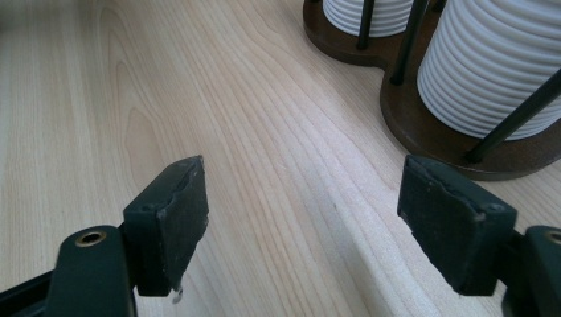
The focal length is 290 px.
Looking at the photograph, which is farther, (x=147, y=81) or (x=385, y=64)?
(x=147, y=81)

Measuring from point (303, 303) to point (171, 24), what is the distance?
253 millimetres

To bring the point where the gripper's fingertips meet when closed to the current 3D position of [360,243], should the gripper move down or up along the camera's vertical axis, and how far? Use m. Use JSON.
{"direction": "down", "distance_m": 0.039}

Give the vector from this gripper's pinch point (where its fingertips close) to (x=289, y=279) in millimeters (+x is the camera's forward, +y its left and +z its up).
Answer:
(38, 4, -57)

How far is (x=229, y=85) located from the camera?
0.217m

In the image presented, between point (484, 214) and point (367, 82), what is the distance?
0.152 m

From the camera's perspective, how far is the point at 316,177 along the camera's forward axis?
174 millimetres

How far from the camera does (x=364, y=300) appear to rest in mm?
141

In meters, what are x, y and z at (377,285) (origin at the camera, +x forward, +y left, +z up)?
(0.143, -0.049, -0.064)

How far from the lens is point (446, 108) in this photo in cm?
15.7

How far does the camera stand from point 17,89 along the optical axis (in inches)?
9.88

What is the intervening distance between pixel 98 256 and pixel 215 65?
19.5cm

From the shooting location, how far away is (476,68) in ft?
0.421

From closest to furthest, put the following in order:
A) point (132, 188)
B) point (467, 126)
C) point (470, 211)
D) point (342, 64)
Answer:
point (470, 211), point (467, 126), point (132, 188), point (342, 64)

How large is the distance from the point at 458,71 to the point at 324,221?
10.1 cm

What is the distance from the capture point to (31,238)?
0.183 m

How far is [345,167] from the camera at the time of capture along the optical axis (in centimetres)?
17.4

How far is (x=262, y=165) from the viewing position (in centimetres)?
18.3

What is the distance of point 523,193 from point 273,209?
136mm

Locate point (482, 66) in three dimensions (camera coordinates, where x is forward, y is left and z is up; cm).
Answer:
(12.6, -9.0, 4.1)

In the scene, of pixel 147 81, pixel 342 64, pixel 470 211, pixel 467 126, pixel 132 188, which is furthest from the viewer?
pixel 147 81

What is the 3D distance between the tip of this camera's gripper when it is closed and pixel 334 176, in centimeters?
6.5

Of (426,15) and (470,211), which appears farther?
(426,15)

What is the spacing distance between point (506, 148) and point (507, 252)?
11.6 centimetres

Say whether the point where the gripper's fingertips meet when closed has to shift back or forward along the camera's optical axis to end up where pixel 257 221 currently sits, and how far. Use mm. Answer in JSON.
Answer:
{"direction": "forward", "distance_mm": 54}

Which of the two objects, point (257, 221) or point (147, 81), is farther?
point (147, 81)

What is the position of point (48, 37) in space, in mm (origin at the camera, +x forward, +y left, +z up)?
(278, 226, 118)
